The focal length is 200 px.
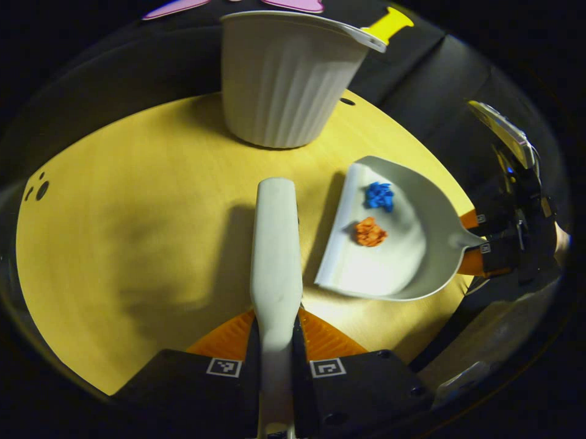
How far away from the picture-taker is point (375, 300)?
212 millimetres

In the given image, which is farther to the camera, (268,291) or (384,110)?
(384,110)

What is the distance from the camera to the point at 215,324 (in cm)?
16.1

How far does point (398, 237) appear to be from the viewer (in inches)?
9.94

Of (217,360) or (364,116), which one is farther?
(364,116)

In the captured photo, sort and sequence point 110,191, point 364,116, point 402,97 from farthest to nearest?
point 402,97, point 364,116, point 110,191

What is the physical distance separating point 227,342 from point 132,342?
0.530 feet

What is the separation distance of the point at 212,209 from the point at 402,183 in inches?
11.48

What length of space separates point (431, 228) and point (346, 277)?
0.564ft

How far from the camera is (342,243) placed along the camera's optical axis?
234 mm

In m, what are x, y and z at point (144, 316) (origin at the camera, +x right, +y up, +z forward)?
(-0.158, -0.120, 0.141)

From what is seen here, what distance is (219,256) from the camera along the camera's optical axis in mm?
198

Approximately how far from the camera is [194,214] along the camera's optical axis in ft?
0.701

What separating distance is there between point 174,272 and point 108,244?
106 mm

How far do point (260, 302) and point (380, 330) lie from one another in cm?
18.7

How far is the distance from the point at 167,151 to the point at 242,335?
30.5 cm

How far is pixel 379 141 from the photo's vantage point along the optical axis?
39.0 cm

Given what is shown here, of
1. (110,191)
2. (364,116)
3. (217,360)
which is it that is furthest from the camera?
(364,116)

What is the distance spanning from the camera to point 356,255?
0.231 meters

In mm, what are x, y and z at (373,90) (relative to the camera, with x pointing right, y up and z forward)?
(333, 574, 561)

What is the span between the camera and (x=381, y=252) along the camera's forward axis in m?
0.238

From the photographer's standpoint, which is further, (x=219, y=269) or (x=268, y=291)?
(x=219, y=269)

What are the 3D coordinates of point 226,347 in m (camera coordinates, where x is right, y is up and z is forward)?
(-0.034, -0.081, 0.081)
